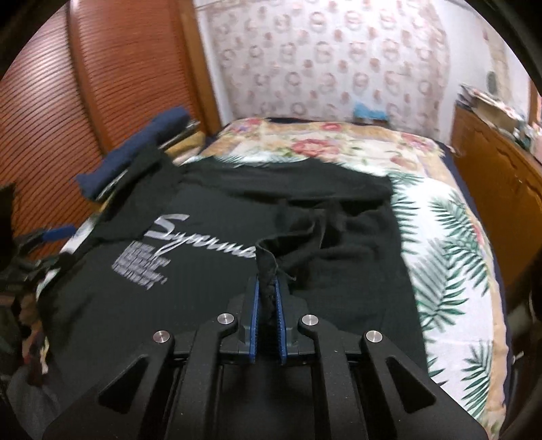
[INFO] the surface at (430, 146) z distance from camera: 88 cm
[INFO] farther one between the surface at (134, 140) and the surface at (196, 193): the surface at (134, 140)
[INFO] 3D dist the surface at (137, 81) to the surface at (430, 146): 164 cm
